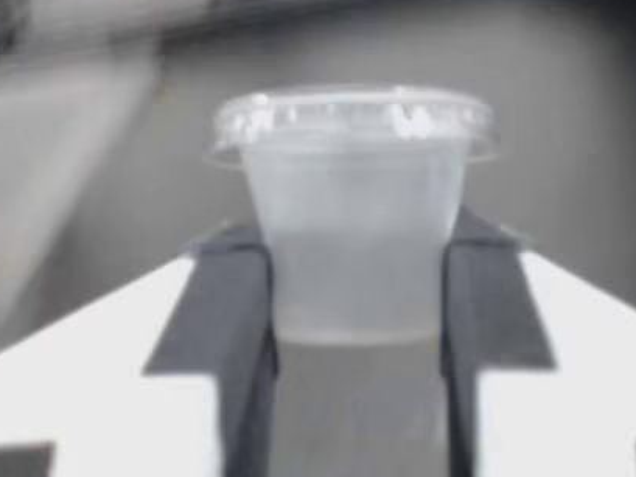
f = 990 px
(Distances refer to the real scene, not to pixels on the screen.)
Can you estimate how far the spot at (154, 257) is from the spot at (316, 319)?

36.7 cm

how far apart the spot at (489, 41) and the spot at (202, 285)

48.4 cm

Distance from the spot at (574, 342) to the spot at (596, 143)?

38.0 cm

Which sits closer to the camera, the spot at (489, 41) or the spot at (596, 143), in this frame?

the spot at (596, 143)

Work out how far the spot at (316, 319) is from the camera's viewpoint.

10.5 cm

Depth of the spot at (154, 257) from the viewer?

46.5 cm

